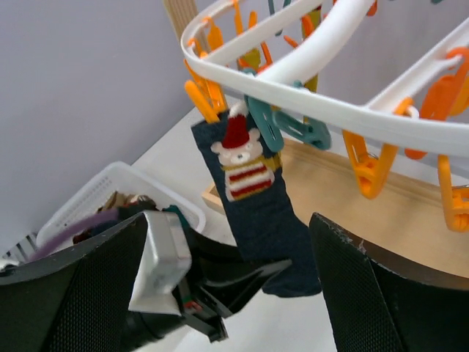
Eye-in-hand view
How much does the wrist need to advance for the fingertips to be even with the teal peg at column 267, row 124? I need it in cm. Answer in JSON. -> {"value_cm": 11.1}
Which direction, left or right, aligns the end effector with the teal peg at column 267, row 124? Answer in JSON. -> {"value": "right"}
